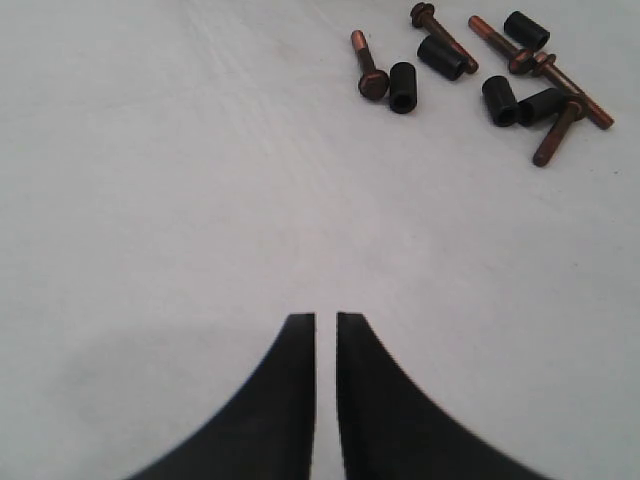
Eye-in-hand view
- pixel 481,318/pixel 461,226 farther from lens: pixel 461,226
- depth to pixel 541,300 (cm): 23.6
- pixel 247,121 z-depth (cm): 27.9
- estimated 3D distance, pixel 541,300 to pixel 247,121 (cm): 17.9
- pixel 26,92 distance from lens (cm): 26.3
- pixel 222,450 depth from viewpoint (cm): 6.5
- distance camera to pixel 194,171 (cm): 24.8
